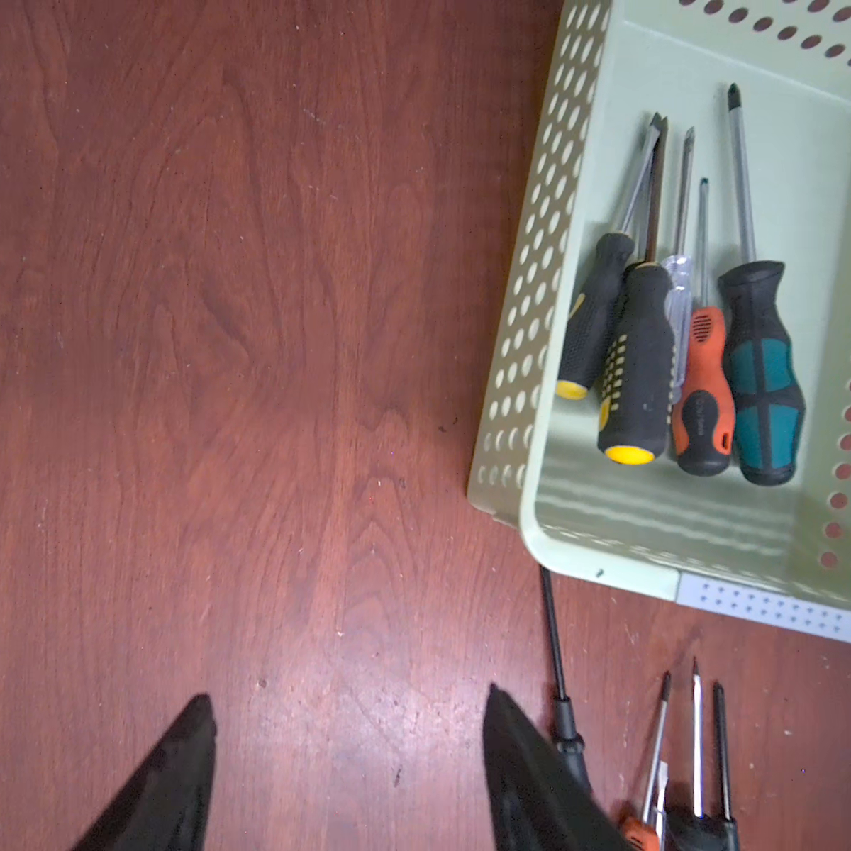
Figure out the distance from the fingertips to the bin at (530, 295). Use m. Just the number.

0.183

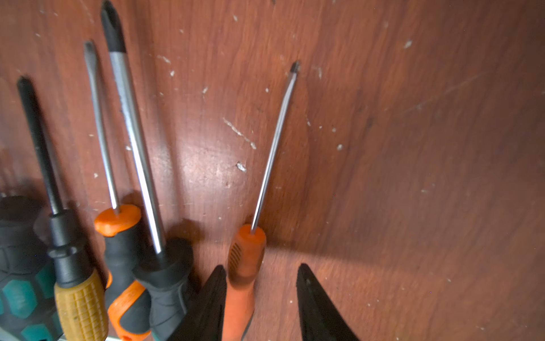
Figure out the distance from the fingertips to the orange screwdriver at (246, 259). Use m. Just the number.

0.015

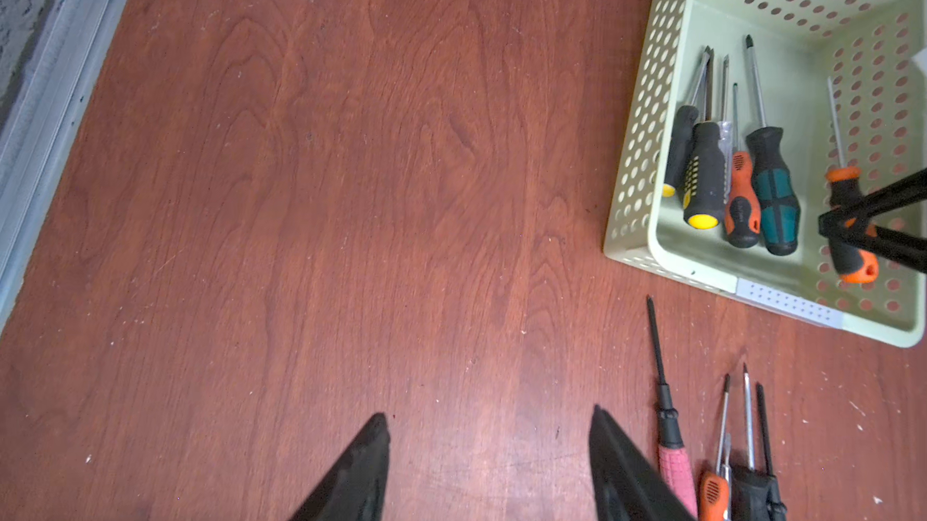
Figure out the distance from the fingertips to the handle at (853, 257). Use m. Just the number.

0.308

